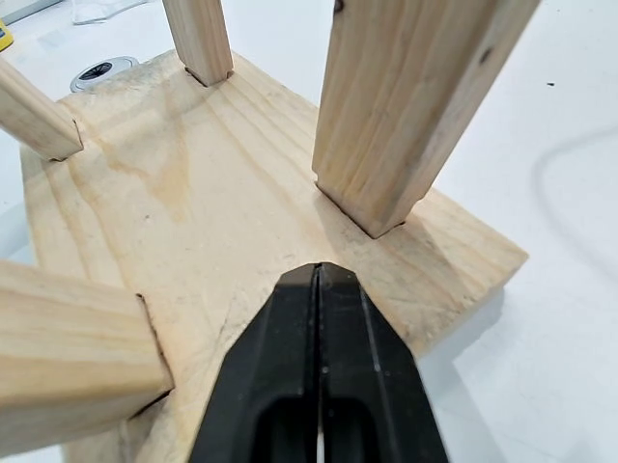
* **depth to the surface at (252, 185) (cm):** 13.5
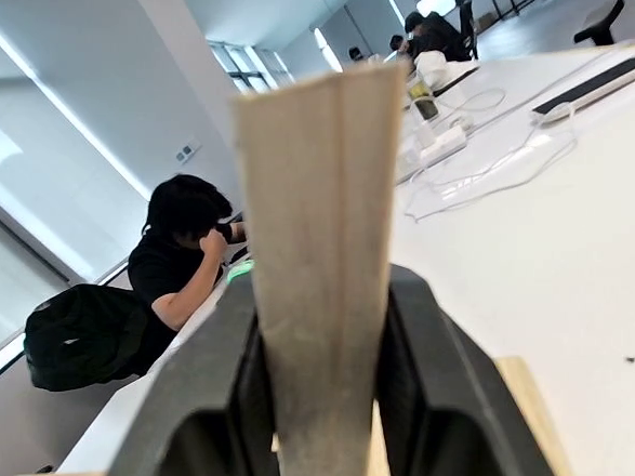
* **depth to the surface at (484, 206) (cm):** 40.7
